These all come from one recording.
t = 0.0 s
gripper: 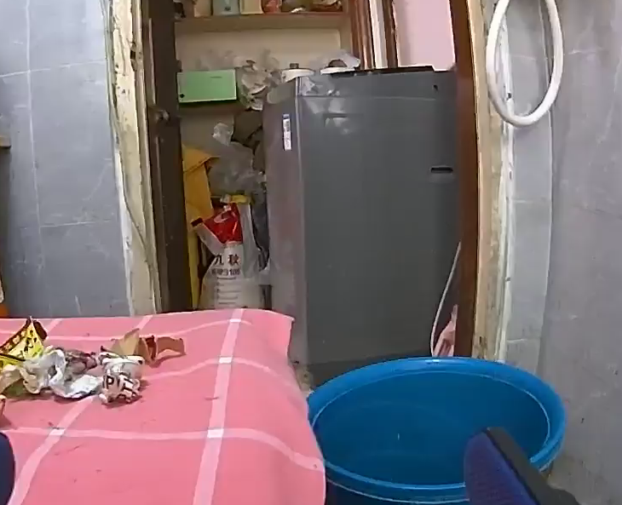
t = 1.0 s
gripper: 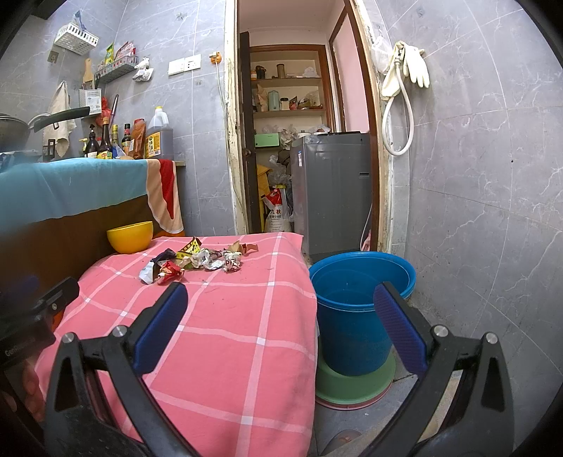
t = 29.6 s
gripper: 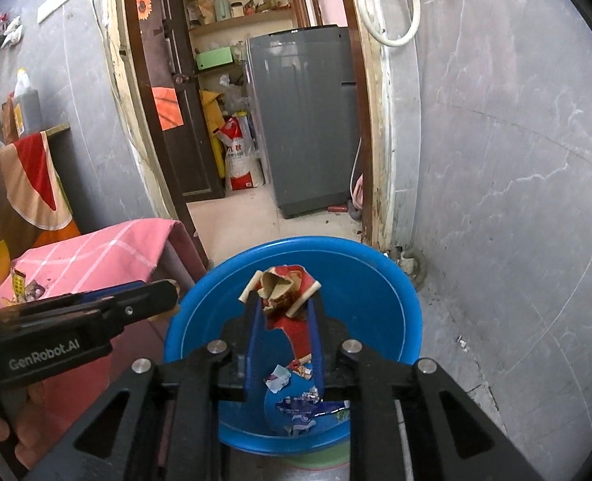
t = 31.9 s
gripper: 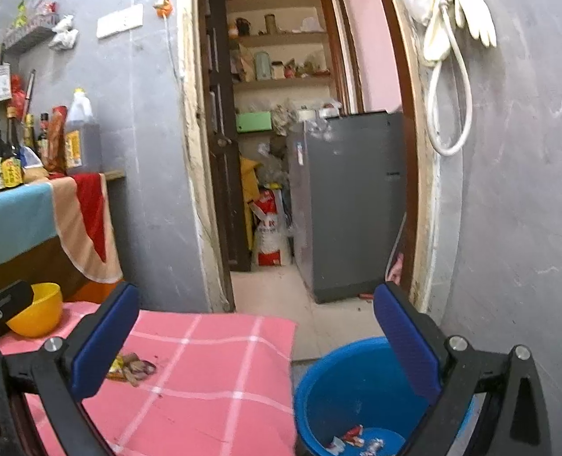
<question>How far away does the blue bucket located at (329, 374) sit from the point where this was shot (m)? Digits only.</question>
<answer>0.41</answer>
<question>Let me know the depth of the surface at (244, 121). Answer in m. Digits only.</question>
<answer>1.72</answer>
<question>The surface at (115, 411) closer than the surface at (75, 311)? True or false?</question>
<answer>True.</answer>
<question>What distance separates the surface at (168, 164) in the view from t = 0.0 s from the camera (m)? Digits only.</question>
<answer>1.67</answer>
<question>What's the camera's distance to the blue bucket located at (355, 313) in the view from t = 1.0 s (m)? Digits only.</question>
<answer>0.36</answer>
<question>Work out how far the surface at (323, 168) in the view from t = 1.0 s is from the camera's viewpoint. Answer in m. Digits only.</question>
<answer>1.27</answer>
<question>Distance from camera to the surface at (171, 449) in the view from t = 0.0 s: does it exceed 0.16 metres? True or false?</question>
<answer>True.</answer>
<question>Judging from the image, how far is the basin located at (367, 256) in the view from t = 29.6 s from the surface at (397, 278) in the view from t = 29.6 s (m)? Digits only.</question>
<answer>0.05</answer>
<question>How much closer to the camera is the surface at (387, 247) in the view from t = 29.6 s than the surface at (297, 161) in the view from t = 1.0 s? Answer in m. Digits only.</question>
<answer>0.56</answer>
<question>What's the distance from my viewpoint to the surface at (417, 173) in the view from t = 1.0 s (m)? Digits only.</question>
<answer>0.83</answer>
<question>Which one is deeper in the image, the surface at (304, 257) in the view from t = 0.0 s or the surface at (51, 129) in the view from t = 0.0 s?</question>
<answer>surface at (304, 257) in the view from t = 0.0 s</answer>
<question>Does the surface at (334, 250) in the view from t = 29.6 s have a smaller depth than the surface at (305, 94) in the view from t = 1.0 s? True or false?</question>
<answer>True.</answer>
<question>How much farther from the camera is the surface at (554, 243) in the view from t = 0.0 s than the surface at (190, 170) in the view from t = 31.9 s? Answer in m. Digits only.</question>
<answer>0.29</answer>
